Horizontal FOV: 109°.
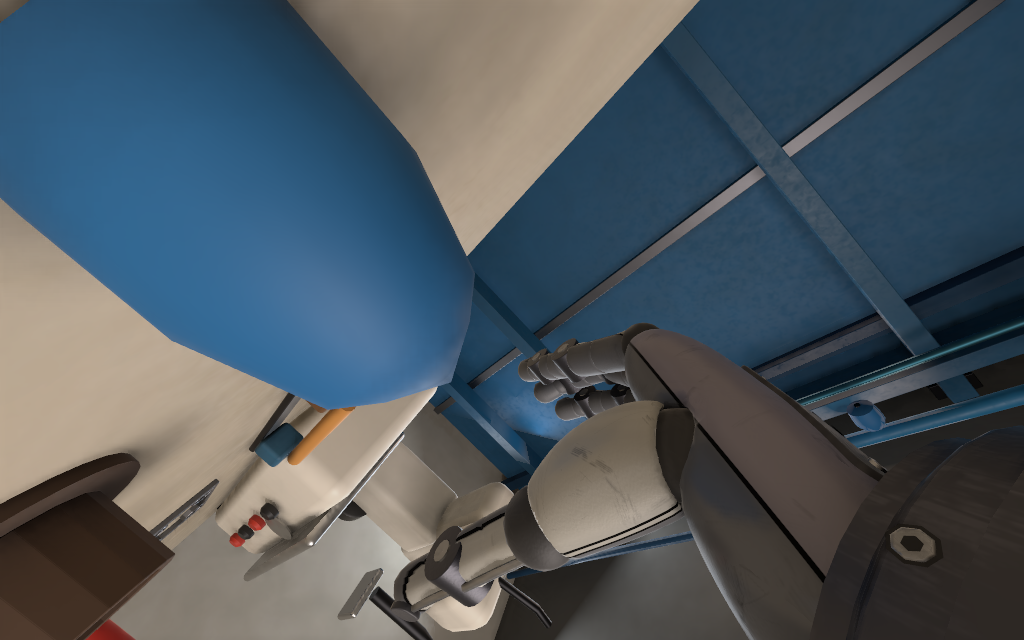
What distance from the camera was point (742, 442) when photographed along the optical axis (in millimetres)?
62

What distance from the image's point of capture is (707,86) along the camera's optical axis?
169.6cm

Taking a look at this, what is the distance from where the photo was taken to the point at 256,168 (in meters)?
0.073

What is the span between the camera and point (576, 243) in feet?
8.120

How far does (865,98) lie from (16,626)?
2.623 metres

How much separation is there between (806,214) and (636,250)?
851 mm

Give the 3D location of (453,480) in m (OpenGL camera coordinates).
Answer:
(-0.575, -1.579, -3.647)

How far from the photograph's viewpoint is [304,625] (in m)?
2.407

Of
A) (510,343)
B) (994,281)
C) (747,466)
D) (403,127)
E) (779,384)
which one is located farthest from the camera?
(510,343)

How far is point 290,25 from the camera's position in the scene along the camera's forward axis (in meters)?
0.090

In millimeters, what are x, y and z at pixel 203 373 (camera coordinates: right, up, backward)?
(-220, -38, -265)

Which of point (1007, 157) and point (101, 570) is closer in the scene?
point (101, 570)

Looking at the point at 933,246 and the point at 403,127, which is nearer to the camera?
the point at 403,127

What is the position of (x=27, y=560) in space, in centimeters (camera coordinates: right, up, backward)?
(-27.2, -13.5, -20.8)

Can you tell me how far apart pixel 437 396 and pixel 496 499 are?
99.20 inches

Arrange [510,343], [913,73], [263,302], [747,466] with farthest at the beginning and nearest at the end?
[510,343] > [913,73] > [263,302] > [747,466]

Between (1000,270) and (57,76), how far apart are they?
2.899m

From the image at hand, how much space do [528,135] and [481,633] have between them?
12.666 ft

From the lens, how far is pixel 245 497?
1.005 m

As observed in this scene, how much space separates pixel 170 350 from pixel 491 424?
126.30 inches

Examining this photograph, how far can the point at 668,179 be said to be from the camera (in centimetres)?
211.4

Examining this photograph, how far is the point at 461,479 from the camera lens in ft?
12.170
